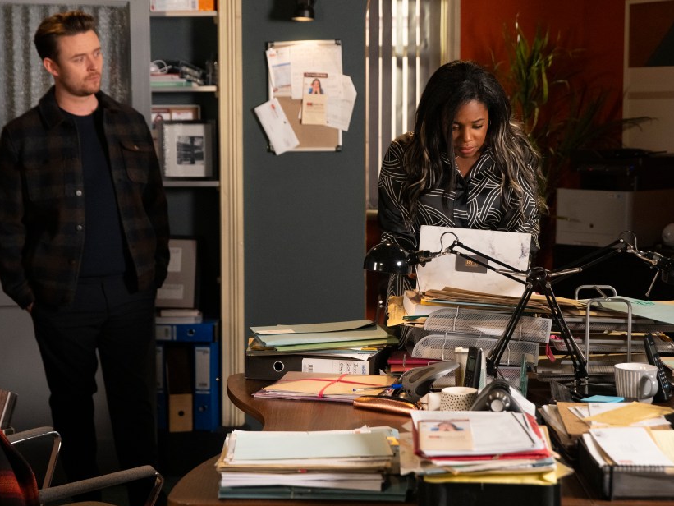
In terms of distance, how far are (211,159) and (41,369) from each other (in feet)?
3.83

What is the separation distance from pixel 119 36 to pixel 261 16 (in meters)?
0.63

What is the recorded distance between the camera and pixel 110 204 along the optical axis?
315 centimetres

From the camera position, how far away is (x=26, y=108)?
146 inches

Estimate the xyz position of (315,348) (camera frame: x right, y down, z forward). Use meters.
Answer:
(-0.05, 0.24, 2.26)

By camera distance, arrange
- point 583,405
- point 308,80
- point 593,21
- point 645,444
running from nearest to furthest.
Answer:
1. point 645,444
2. point 583,405
3. point 308,80
4. point 593,21

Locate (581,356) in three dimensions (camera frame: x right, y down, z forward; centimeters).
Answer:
(56, 24, 209)

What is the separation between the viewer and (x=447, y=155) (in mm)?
2543

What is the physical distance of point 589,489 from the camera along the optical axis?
5.04ft

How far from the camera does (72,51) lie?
10.1ft

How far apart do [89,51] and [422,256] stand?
1626mm

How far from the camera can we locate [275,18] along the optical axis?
3970 mm

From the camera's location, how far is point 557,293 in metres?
5.27

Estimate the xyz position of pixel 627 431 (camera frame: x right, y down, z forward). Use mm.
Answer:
(525, 323, 1649)

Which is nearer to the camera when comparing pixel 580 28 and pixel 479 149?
pixel 479 149

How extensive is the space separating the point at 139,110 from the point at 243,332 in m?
1.09

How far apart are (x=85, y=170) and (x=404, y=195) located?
1162mm

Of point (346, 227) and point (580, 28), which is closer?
point (346, 227)

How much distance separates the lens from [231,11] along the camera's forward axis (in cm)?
390

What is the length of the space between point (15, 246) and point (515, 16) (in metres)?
3.94

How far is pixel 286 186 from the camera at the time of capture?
4069 millimetres

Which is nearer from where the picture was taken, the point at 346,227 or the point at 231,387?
the point at 231,387

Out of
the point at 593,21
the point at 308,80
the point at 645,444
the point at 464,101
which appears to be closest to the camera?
the point at 645,444
